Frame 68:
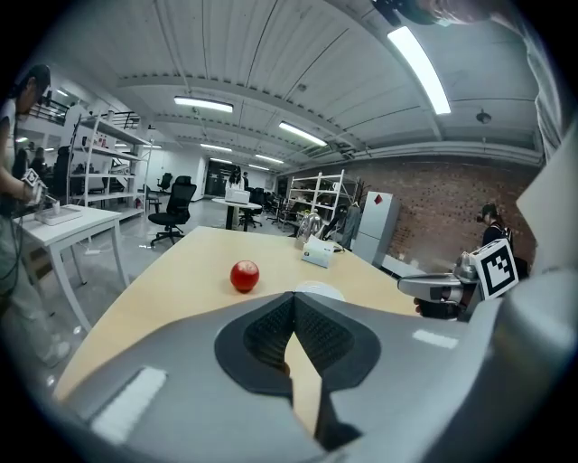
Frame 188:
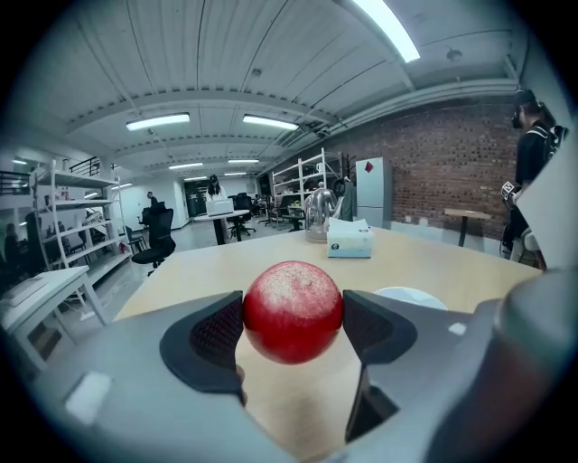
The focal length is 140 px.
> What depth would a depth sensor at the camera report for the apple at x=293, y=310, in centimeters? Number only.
7.0
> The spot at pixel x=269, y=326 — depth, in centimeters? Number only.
7.0
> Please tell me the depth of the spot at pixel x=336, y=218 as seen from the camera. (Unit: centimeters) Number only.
48.9
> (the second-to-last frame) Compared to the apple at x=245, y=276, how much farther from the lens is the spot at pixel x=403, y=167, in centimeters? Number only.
196.8
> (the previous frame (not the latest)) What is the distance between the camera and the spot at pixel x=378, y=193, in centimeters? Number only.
225.3
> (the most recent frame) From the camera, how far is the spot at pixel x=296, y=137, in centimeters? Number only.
338.8
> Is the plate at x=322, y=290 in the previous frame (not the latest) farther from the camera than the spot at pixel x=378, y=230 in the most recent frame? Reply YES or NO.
NO
